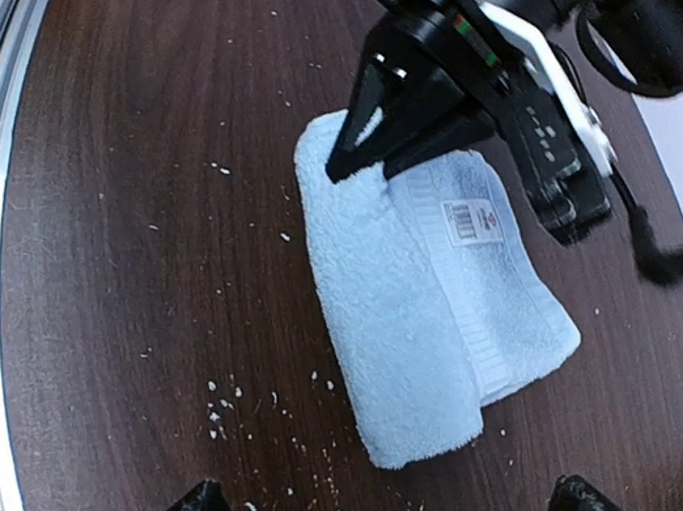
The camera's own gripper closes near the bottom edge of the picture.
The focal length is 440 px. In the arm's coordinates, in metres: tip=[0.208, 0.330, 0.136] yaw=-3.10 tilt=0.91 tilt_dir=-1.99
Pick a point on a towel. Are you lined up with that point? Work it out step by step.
Towel: at (444, 319)
Where the gripper would land if it went straight down: (264, 468)
Offset right in the picture ≈ 0.070 m
Offset up in the picture ≈ 0.071 m
Picture right, in the arm's axes = (cos(yaw), sin(yaw)) = (cos(-3.10), sin(-3.10)) = (-0.999, -0.042)
Picture up, in the arm's axes = (-sin(yaw), cos(yaw)) = (0.042, -0.999)
Move = offset right × picture right + offset up × picture up = 0.070 × (-0.999, -0.042) + 0.071 × (0.042, -0.999) = (-0.067, -0.074) m
Target = tip + move = (0.208, 0.330) + (-0.067, -0.074) = (0.141, 0.256) m
Distance to move = √((-0.067)² + (-0.074)²) = 0.100 m
Lined up (within 0.02 m)? 0.100 ≥ 0.02, so no
